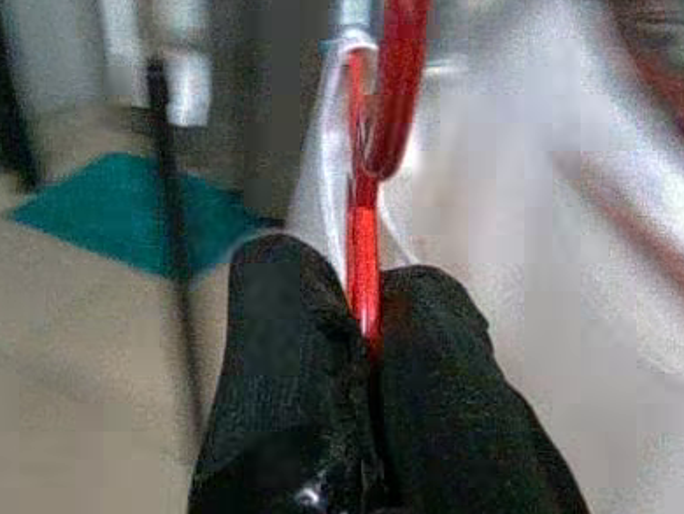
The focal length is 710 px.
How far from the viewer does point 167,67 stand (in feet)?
1.263

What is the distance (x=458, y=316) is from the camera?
79 mm

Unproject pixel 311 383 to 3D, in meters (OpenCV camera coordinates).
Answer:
(-0.003, 0.012, 0.068)

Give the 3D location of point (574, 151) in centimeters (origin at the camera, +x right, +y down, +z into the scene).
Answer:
(10.0, -4.6, 31.3)

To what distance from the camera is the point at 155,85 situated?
38.4cm

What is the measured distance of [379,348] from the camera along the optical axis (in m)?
0.074

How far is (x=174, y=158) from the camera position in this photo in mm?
421

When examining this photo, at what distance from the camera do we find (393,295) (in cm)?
8.3

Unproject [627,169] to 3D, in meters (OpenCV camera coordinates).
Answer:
(0.110, -0.035, 0.282)

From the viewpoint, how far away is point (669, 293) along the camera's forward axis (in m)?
0.269

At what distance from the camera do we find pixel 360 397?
0.223 feet

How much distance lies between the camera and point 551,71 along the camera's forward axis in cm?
32.1
